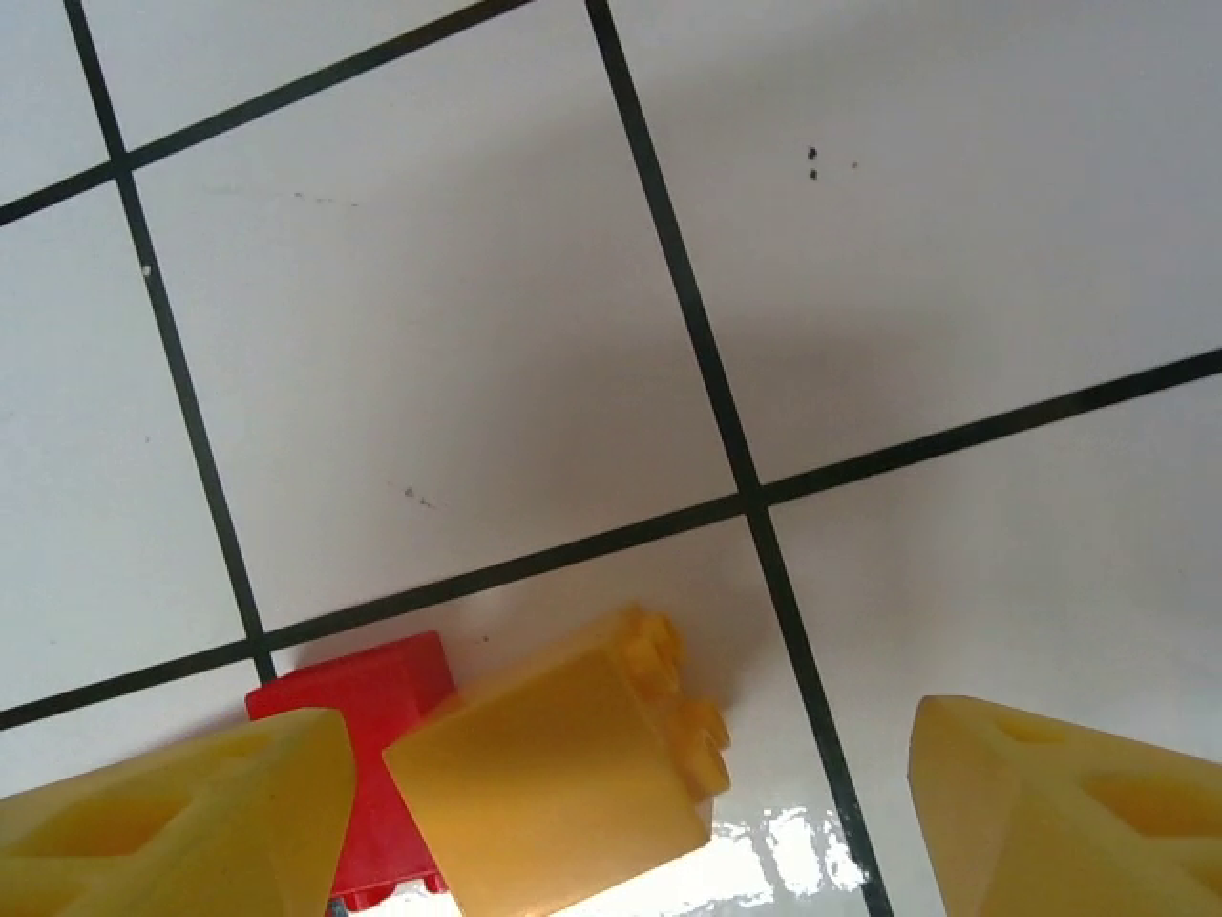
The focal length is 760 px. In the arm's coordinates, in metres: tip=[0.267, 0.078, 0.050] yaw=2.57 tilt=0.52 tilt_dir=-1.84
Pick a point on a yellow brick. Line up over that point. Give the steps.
Yellow brick: pixel (564, 784)
Going straight down, the gripper lands at: (640, 717)
Gap right in the image ≈ -0.011 m
Gap up in the image ≈ -0.011 m
Image right, in the arm's axes = (cos(yaw), sin(yaw)) = (cos(2.57), sin(2.57)) = (-0.841, 0.541)
Image up, in the arm's axes = (-sin(yaw), cos(yaw)) = (-0.541, -0.841)
Move = gap right × image right + gap up × image up = -0.011 × (-0.841, 0.541) + (-0.011) × (-0.541, -0.841) = (0.015, 0.003) m
Goal = tip + move = (0.267, 0.078) + (0.015, 0.003) = (0.282, 0.081) m
Distance to move = √(0.015² + 0.003²) = 0.015 m
Lined up before moving (within 0.02 m)? 0.015 < 0.02, so yes
